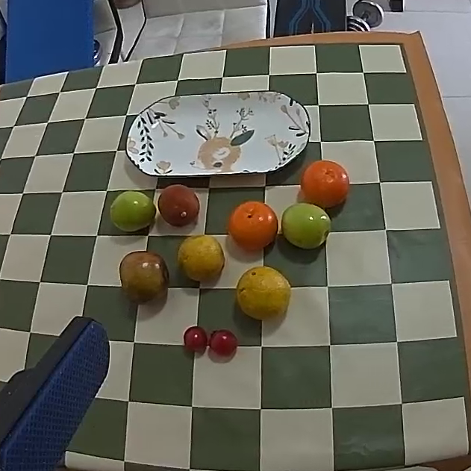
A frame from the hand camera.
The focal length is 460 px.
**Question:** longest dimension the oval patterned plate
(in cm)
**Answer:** 28.0 centimetres

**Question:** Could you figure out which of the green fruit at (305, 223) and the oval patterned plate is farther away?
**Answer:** the oval patterned plate

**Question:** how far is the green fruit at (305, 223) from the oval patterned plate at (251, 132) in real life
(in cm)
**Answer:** 19.7 centimetres

